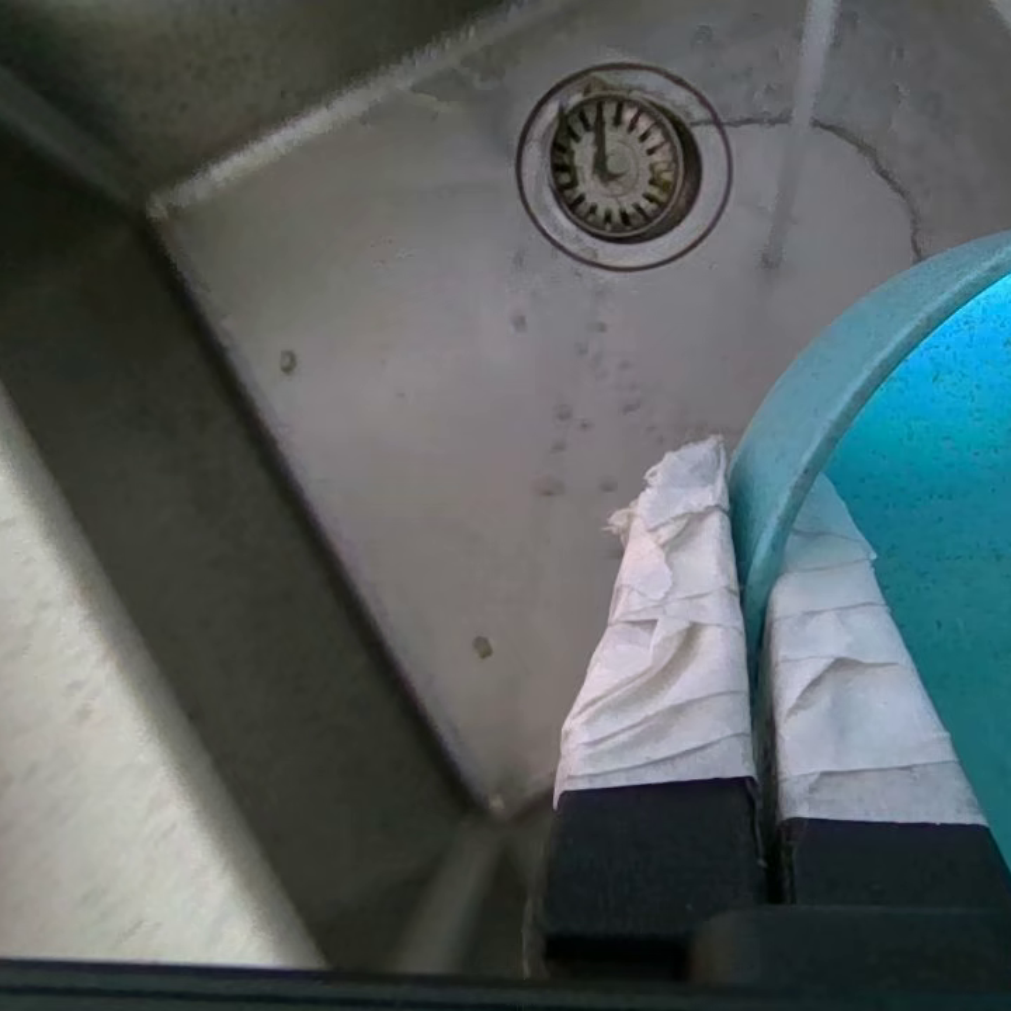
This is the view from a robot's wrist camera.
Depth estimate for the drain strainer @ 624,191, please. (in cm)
approx. 48.9 centimeters
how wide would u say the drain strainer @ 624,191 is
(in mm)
approx. 115 millimeters
